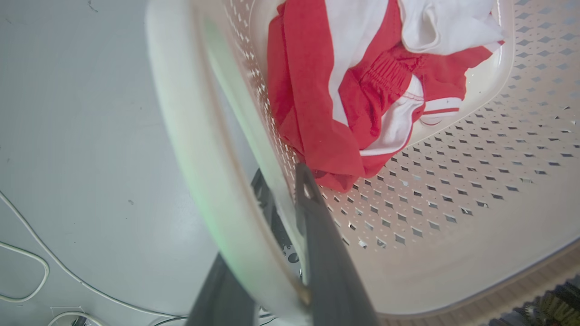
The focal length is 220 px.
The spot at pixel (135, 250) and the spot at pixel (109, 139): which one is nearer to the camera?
spot at pixel (109, 139)
